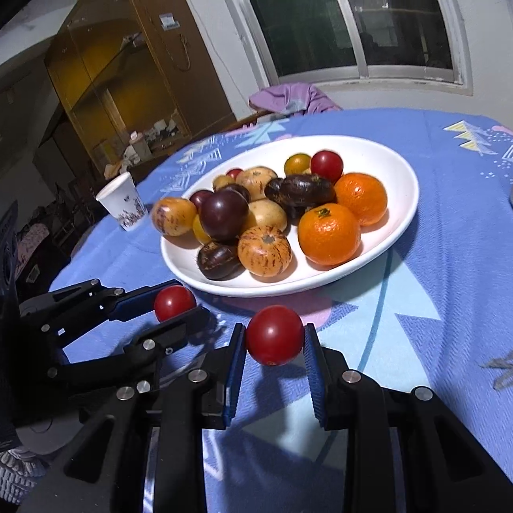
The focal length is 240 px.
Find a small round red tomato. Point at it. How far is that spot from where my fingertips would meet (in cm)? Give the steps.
Where the fingertips would meet: pixel (277, 336), depth ≈ 12.9 cm
Small round red tomato: pixel (274, 334), depth ≈ 10.8 cm
Forward = object depth − fingertip depth = 10.8 − 12.9 = -2.1 cm
Right of the fingertips ≈ -0.2 cm
Down from the fingertips ≈ -0.7 cm
Total distance = √(forward² + right² + down²) = √((-2.1)² + (-0.2)² + (-0.7)²) = 2.2 cm
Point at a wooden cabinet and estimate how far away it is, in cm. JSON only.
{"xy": [127, 87], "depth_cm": 113.3}
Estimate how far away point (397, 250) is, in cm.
17.6
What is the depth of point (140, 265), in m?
0.272
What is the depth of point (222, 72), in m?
1.052
